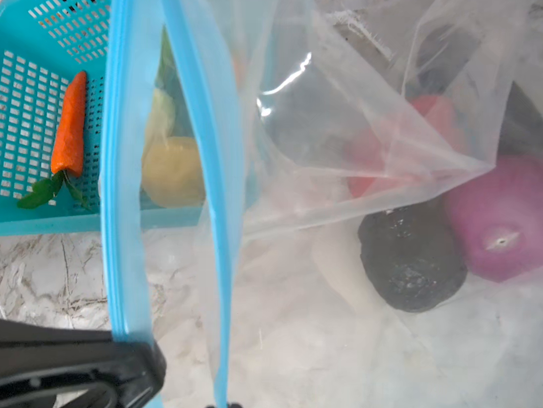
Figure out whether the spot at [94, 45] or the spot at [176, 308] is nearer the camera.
spot at [176, 308]
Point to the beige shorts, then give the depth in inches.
Beige shorts not visible
